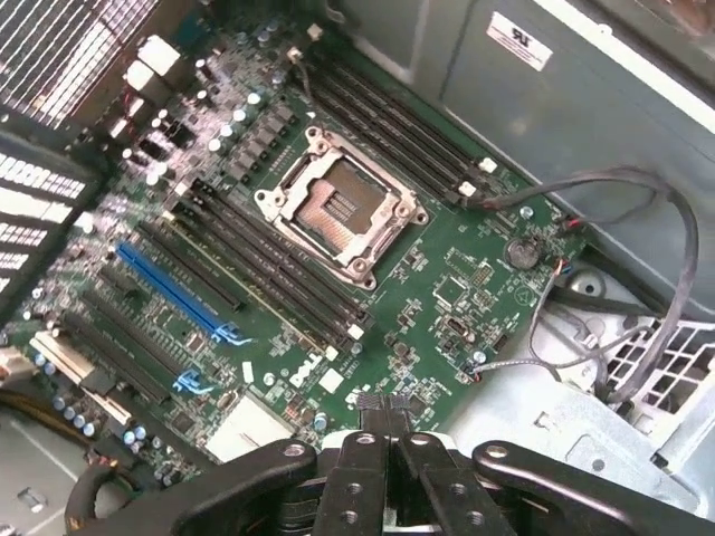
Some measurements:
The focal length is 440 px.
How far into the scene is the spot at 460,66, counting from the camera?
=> About 237 mm.
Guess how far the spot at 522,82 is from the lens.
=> About 211 mm.
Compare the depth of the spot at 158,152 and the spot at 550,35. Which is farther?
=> The spot at 158,152.
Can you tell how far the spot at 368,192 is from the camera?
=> About 295 mm.
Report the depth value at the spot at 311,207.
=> About 296 mm.
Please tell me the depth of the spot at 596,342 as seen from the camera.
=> About 299 mm.
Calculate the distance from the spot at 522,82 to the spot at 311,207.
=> About 147 mm.
